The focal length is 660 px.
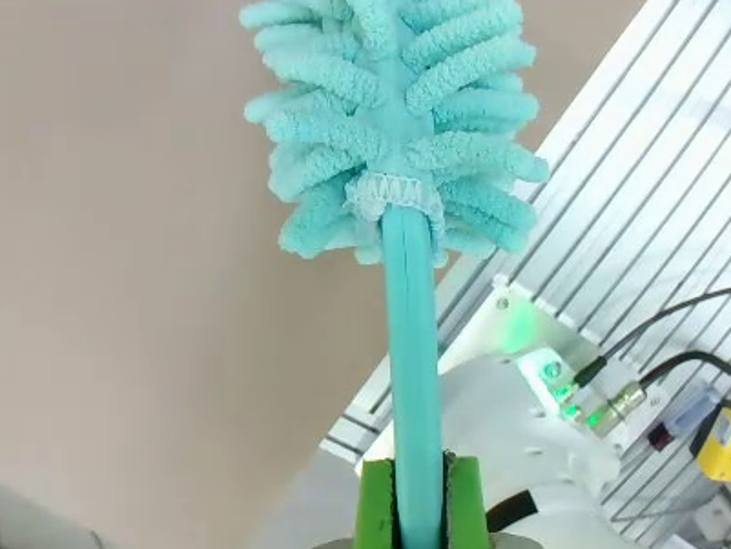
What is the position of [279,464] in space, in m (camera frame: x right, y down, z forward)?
(-0.063, 0.137, 0.466)

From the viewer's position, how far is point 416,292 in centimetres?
13.2

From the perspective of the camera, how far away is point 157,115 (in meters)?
0.37

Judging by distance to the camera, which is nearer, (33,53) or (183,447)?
(33,53)

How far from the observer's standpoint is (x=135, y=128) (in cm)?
37.0

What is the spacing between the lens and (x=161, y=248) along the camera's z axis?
40.0 cm

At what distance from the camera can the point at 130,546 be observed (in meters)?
0.49

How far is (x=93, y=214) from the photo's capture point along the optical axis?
15.26 inches

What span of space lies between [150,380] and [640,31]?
47.9cm

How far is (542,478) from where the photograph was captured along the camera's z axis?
0.45m

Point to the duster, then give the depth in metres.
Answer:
[391,59], 0.140 metres

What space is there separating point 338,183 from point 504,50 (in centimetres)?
4.7

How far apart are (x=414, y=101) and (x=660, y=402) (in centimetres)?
59.6

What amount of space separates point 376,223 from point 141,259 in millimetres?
301

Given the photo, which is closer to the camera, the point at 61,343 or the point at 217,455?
the point at 61,343

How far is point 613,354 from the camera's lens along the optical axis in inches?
23.76

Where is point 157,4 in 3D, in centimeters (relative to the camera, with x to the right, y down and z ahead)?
(-11.8, -15.5, 34.5)

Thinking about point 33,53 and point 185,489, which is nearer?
point 33,53
